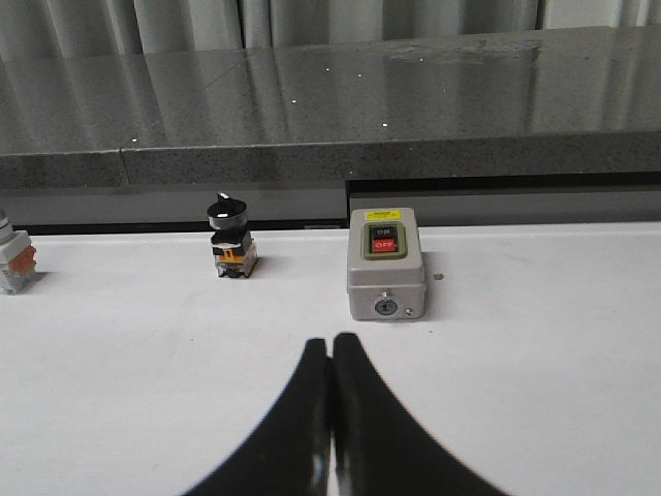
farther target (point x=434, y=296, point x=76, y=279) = point x=76, y=279
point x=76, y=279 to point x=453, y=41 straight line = 0.749 m
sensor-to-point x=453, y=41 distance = 0.921 m
